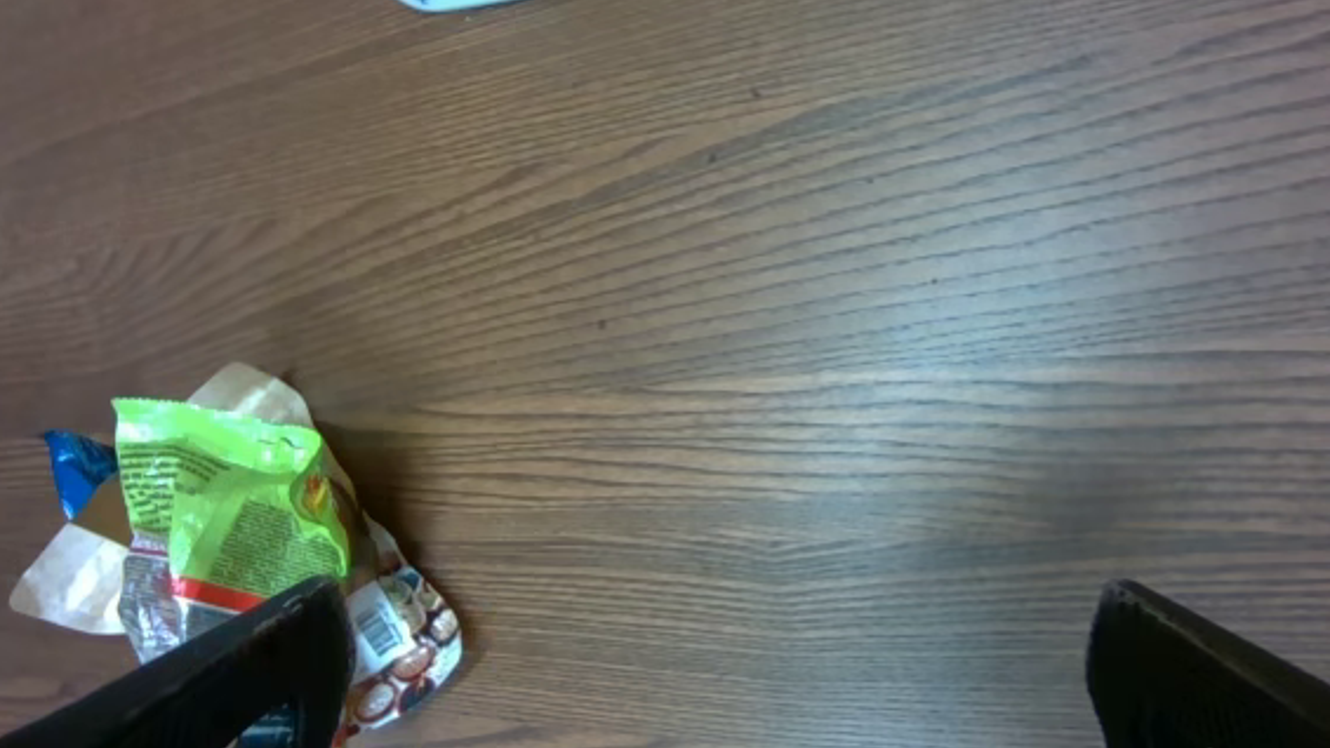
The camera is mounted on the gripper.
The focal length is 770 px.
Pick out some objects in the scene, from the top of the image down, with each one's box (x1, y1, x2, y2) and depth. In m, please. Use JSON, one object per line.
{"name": "brown snack wrapper", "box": [118, 365, 464, 746], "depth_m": 0.380}
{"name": "green snack wrapper", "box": [113, 400, 351, 612], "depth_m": 0.346}
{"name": "blue wrapper", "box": [45, 430, 118, 520], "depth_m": 0.447}
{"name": "brown snack wrapper", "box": [9, 477, 132, 635], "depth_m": 0.383}

